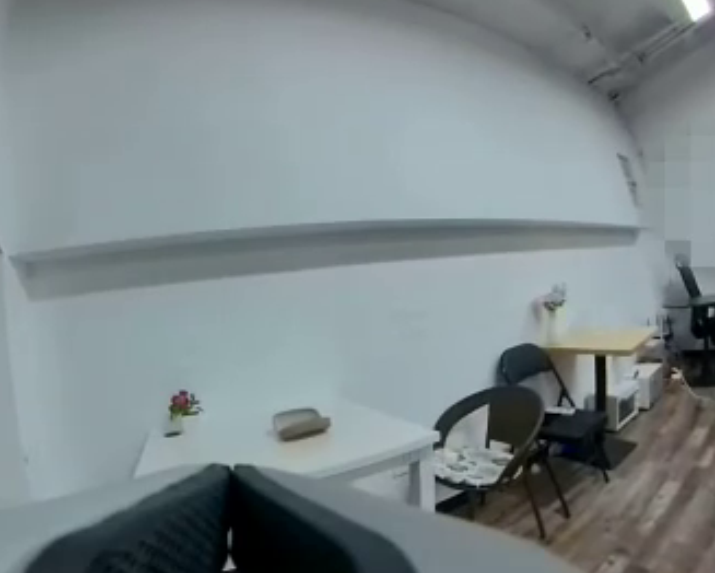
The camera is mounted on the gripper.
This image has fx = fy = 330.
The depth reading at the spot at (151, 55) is 108.0 cm.
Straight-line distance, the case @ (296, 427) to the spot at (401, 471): 32.1 cm.
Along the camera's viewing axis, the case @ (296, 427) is 92.4 cm out.
